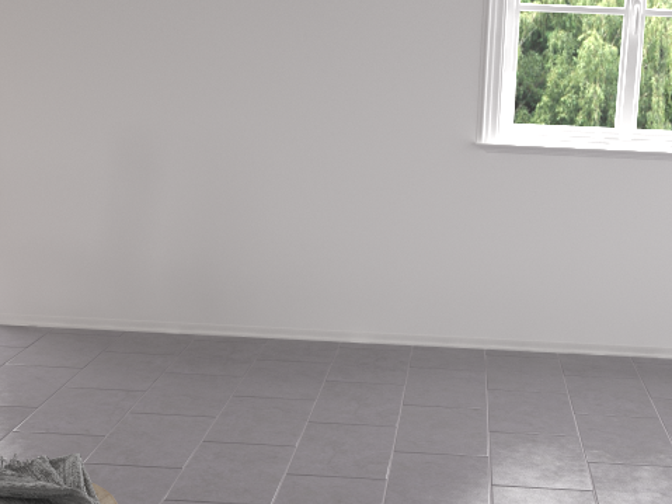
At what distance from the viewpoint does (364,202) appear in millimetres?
5136

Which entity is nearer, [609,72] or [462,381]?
[462,381]

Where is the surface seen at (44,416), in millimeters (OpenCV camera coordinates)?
(-963, 545, 4160)

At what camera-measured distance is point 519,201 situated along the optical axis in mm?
5065

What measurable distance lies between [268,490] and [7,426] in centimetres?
101

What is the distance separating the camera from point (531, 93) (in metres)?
5.19

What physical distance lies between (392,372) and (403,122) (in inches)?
40.4

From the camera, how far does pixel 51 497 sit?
7.05 feet

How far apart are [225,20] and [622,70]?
1627mm

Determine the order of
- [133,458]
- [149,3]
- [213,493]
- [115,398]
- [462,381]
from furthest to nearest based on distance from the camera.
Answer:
1. [149,3]
2. [462,381]
3. [115,398]
4. [133,458]
5. [213,493]

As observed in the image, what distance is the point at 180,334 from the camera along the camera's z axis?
529 cm

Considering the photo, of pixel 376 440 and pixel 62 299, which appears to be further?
pixel 62 299

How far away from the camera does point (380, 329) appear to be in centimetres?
522

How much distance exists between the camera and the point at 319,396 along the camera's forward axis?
4449 millimetres

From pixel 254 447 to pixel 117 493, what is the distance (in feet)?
1.79

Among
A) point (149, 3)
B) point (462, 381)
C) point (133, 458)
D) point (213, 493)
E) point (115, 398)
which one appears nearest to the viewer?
point (213, 493)

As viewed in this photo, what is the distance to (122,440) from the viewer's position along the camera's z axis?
3939 mm

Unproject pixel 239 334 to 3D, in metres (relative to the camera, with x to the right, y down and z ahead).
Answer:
(-0.41, 0.35, 5.28)

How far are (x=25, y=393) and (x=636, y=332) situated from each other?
8.01 feet

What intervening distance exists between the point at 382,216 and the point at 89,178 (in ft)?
4.01

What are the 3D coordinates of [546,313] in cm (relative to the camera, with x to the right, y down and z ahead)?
(88, 26, 513)

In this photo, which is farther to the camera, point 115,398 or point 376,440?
point 115,398

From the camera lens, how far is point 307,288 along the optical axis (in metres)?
5.22
